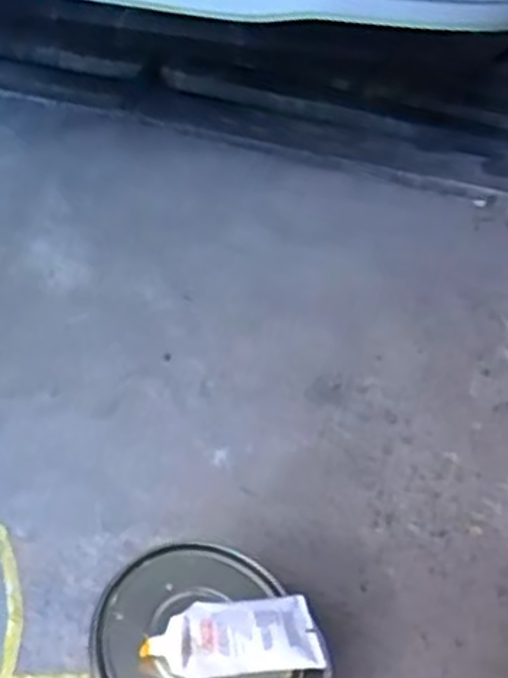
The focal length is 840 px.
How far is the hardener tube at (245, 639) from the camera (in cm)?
58.6
